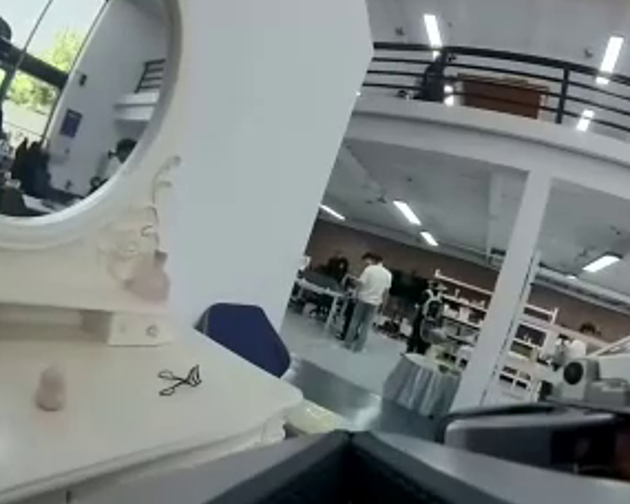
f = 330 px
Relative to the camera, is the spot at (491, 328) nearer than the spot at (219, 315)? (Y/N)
N

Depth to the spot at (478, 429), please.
Roughly 0.153 m

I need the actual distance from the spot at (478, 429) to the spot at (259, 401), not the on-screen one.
Roughly 0.529 m

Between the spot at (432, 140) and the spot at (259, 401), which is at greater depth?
The spot at (432, 140)

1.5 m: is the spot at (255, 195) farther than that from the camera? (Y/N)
N

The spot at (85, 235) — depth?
Roughly 0.606 m

